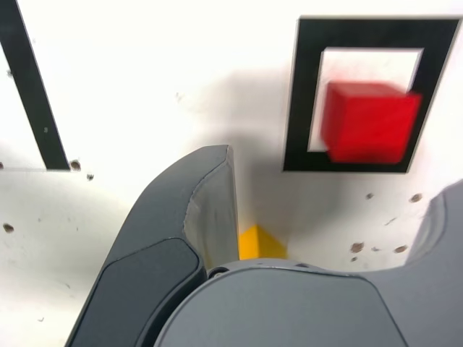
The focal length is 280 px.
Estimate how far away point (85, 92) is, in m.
0.196
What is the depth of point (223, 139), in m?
0.210
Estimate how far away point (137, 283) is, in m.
0.065
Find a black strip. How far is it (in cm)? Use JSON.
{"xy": [13, 35], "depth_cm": 18.0}
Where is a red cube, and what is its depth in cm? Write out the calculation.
Pixel: (369, 117)
Endpoints: (323, 121), (412, 124)
Size in pixels = √((412 - 323)² + (124 - 121)²) = 89 px
True size ≈ 5.2 cm
Depth = focal length · true size / size in pixels = 280 · 5.2 / 89 = 16.4 cm
